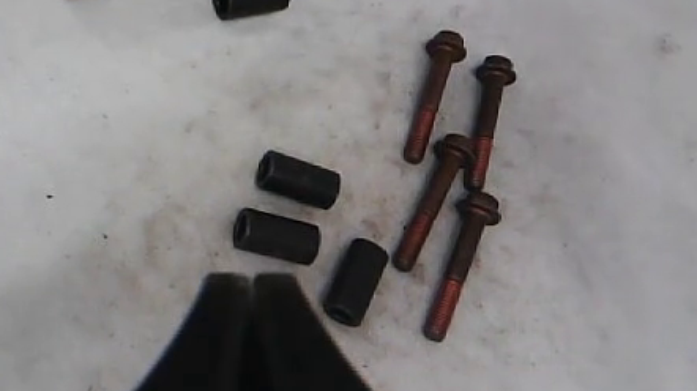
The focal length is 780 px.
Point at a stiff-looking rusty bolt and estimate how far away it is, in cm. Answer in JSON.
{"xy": [480, 208], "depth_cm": 36.4}
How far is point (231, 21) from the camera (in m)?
0.366
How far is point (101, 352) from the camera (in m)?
0.291
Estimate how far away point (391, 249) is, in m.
0.353
